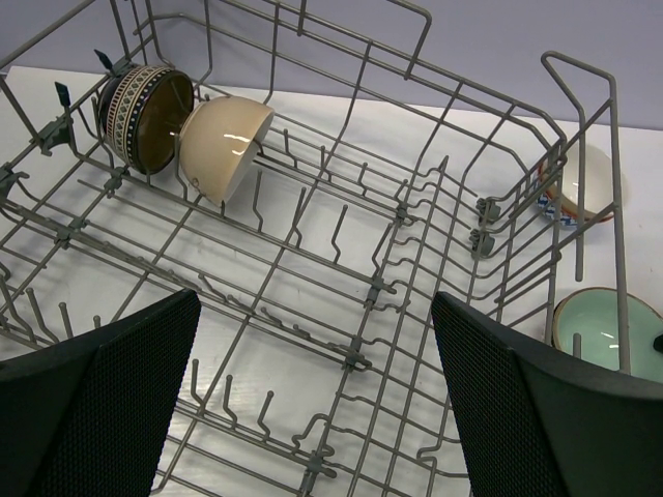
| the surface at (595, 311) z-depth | 45 centimetres |
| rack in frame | YES |
